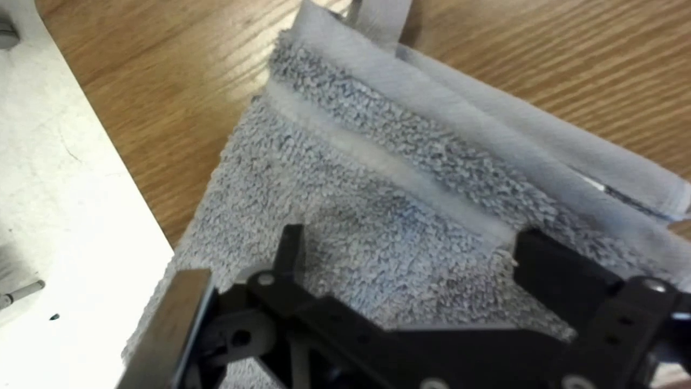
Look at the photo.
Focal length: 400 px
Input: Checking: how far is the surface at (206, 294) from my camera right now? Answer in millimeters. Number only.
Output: 105
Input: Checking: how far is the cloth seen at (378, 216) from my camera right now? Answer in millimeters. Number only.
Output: 160
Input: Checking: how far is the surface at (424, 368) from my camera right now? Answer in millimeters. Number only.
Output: 74
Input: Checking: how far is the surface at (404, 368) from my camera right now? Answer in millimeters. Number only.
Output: 74
